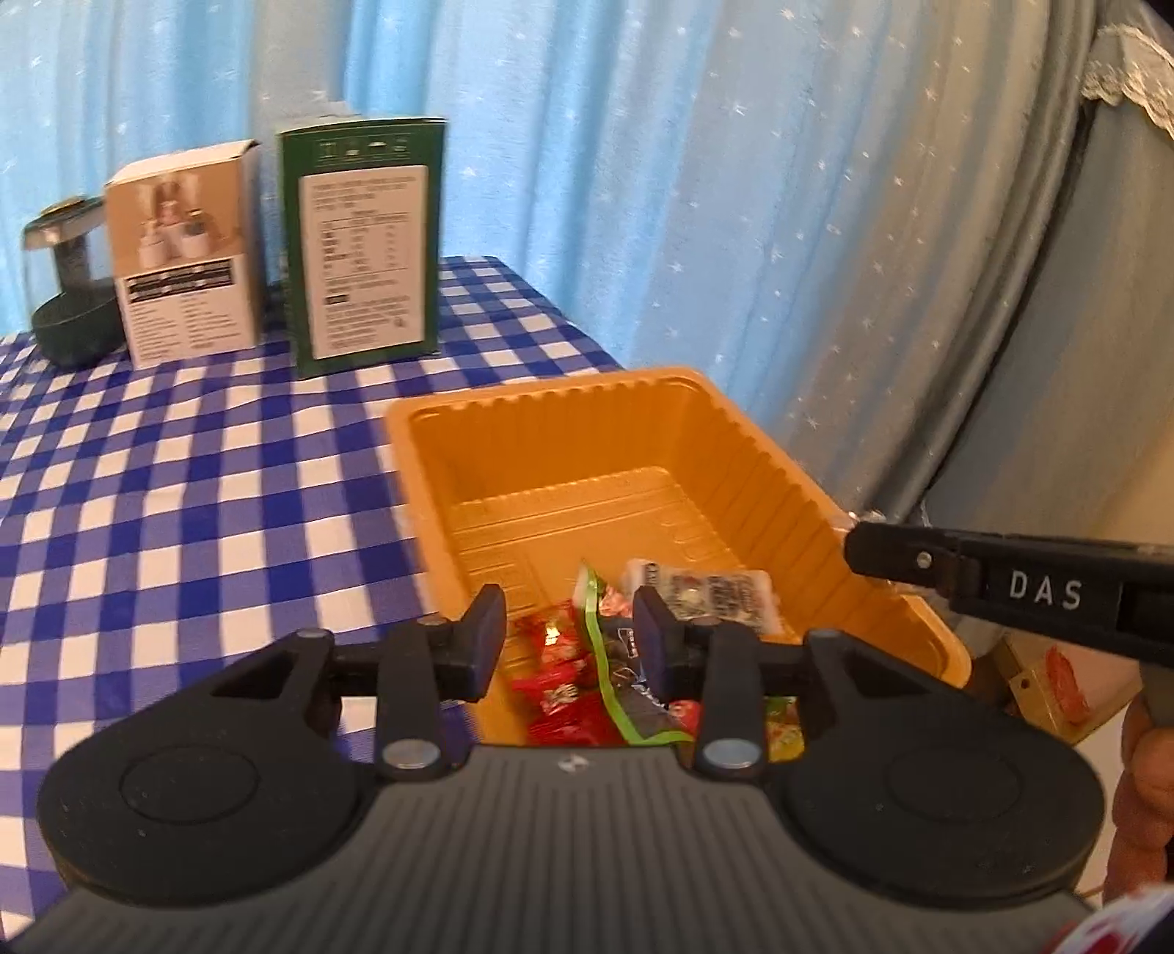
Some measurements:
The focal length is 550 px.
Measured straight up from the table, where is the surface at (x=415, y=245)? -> 10.2 centimetres.
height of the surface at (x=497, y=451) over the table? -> 3.2 centimetres.
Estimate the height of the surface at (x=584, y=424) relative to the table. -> 4.0 centimetres.
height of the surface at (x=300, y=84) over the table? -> 23.3 centimetres.
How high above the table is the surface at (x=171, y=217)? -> 13.5 centimetres.
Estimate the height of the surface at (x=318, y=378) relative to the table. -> 0.0 centimetres.
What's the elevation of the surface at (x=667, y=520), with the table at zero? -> 0.0 centimetres.
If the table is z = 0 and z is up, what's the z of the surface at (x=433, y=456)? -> 3.7 centimetres.
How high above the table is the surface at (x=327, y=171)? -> 16.8 centimetres.
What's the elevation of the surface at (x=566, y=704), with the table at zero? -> 2.9 centimetres.
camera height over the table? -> 24.1 centimetres.
